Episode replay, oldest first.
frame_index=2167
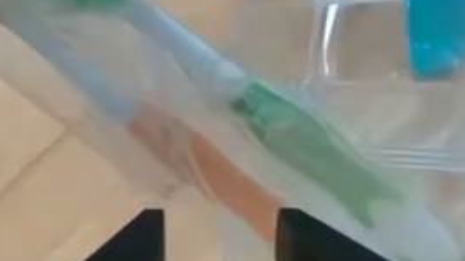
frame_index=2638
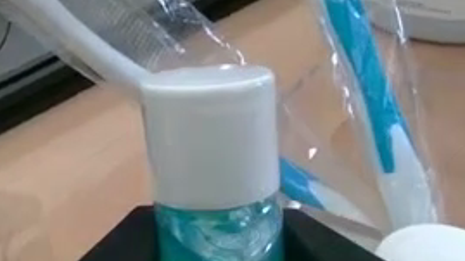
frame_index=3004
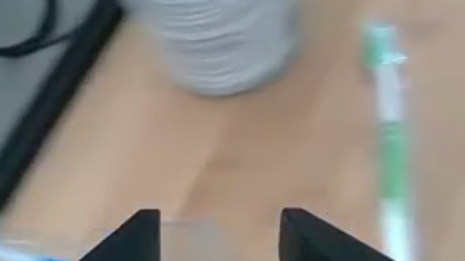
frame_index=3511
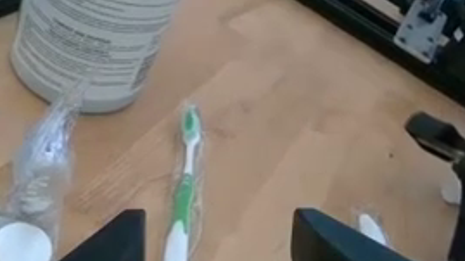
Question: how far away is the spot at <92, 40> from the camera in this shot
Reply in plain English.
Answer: Roughly 36.0 cm from the viewpoint.

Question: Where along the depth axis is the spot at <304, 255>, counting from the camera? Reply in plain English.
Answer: 10.0 cm.

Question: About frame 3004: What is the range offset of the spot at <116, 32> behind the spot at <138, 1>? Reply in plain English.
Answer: The spot at <116, 32> sits 11.8 cm further back.

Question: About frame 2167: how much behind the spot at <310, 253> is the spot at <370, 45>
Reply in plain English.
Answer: My estimate is 14.0 cm.

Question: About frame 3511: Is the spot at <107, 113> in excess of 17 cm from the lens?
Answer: Yes.

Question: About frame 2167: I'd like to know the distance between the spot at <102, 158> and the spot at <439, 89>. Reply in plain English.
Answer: Just about 14.3 cm.

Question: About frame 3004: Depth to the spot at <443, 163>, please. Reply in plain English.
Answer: I'd say 32.8 cm.

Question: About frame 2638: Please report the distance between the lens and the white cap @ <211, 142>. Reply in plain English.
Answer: Maybe 8.8 cm.

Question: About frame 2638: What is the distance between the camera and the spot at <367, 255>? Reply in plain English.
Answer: Roughly 8.6 cm.

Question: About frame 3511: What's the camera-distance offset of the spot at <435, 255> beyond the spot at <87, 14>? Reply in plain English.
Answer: Depth difference is 11.8 cm.

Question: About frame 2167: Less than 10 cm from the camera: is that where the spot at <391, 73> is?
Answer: No.

